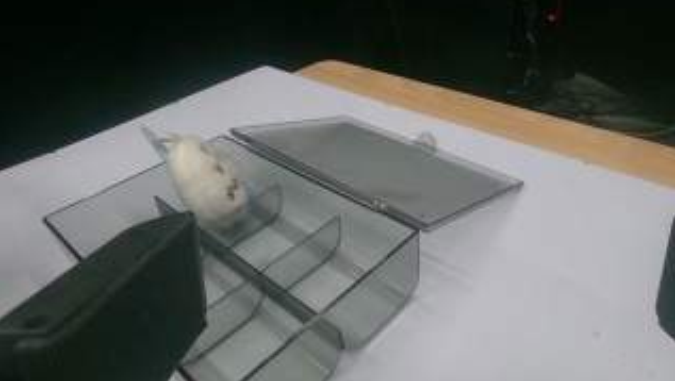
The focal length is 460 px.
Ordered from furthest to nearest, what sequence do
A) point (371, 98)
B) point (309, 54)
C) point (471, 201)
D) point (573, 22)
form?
1. point (573, 22)
2. point (309, 54)
3. point (371, 98)
4. point (471, 201)

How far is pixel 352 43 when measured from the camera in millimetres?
1527

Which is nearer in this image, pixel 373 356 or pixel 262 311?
pixel 373 356

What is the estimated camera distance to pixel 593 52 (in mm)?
1880

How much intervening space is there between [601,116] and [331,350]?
1991 millimetres

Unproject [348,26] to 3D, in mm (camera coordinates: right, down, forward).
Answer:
(38, -525, 1487)

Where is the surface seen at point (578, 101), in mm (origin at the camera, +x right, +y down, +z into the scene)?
(1065, -396, 1956)

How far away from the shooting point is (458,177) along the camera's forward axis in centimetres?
34.1

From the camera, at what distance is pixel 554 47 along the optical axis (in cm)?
201.6

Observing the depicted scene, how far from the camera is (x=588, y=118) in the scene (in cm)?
182.8

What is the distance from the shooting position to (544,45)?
193.5 cm

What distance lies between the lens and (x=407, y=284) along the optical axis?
0.246m

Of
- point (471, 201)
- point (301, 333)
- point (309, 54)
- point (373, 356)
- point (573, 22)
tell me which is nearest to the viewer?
point (301, 333)

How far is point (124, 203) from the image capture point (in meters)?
0.314

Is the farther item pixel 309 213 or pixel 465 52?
pixel 465 52

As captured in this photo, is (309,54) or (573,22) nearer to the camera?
(309,54)

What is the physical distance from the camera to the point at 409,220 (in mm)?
246

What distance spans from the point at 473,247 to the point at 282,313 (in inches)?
4.89

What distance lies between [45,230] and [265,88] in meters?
0.274

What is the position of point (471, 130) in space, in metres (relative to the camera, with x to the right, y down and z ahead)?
(0.122, -0.054, 0.409)

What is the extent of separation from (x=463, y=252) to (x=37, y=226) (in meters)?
0.310

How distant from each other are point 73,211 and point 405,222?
20.1 centimetres

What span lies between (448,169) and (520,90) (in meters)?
1.610
